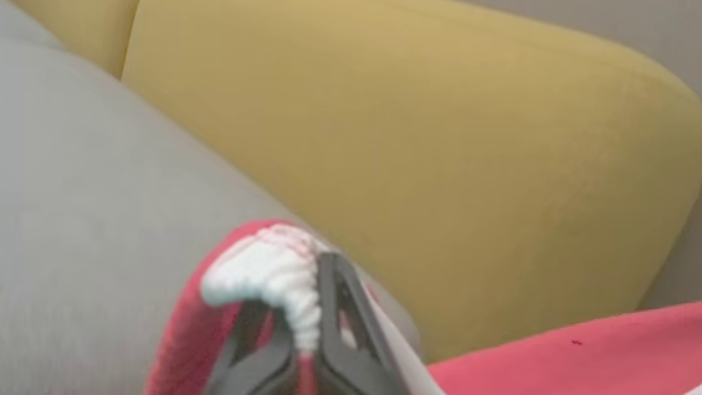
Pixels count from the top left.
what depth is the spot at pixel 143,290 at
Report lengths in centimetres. 45.7 centimetres
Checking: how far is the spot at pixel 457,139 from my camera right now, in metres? 0.714 metres
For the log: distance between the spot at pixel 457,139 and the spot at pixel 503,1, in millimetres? 451 millimetres
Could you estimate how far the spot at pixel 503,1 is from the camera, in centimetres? 105.6 centimetres
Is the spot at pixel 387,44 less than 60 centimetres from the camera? no
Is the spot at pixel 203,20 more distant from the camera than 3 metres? no
